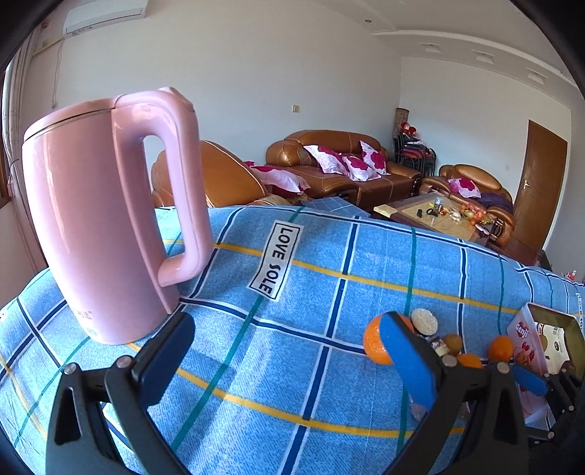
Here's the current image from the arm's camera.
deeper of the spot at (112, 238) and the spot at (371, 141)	the spot at (371, 141)
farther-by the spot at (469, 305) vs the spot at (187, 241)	0.033 m
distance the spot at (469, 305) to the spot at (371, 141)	3.305 m
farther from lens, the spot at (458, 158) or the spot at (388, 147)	the spot at (388, 147)
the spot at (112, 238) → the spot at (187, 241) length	0.065 m
